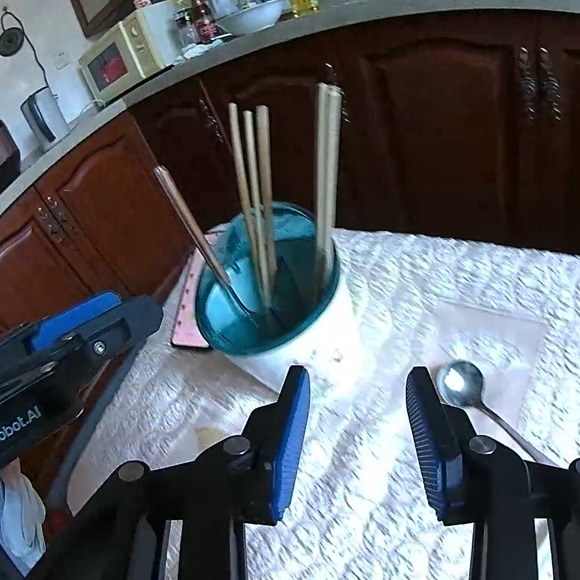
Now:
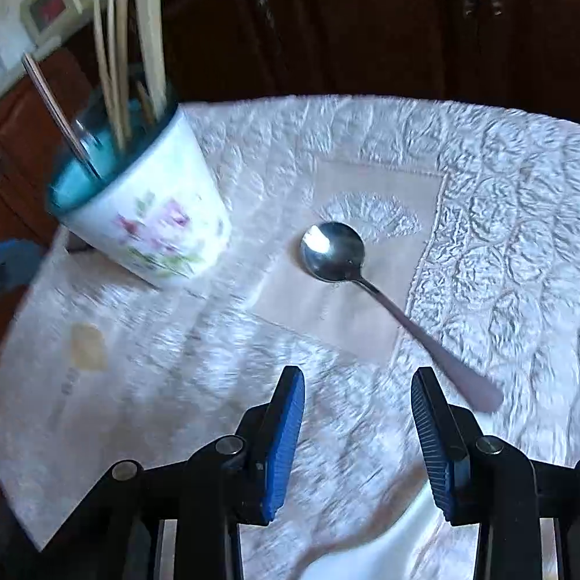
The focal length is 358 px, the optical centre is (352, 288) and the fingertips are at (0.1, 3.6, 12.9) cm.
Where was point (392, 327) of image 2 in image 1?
[507, 442]
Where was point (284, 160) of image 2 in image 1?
[411, 298]
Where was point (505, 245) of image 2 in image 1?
out of view
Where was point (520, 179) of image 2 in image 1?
out of view
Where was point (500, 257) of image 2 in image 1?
out of view
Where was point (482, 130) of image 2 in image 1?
[575, 284]
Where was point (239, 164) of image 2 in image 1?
[366, 295]
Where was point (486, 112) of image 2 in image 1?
[577, 265]
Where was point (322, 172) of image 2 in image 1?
[446, 313]
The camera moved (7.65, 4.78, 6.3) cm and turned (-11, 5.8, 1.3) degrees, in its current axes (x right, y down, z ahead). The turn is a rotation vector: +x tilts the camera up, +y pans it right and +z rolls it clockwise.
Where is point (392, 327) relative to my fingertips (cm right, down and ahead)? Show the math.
Match in image 1: (507, 442)
Lens distortion: too large to triangulate
Depth ~ 21.1 cm
Right of the camera = (x - centre x) * depth / focal length = (392 - 352) * 21.1 / 358 = 2.4 cm
Down from the camera = (y - centre y) * depth / focal length = (327 - 288) * 21.1 / 358 = 2.3 cm
From the fingertips = (right, down, depth) - fingertips = (2.4, 2.3, 21.1) - (0.1, 3.6, 12.9) = (2.3, -1.3, 8.2) cm
Would the fingertips close on that exact spot? no
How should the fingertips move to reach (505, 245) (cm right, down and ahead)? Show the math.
Match in image 1: out of view, so can't triangulate
Depth ~ 21.2 cm
Right of the camera ~ 9.8 cm
Down from the camera ~ -2.7 cm
From the fingertips = (right, down, depth) - fingertips = (9.8, -2.7, 21.2) - (0.1, 3.6, 12.9) = (9.7, -6.3, 8.3) cm
Would the fingertips close on that exact spot? no
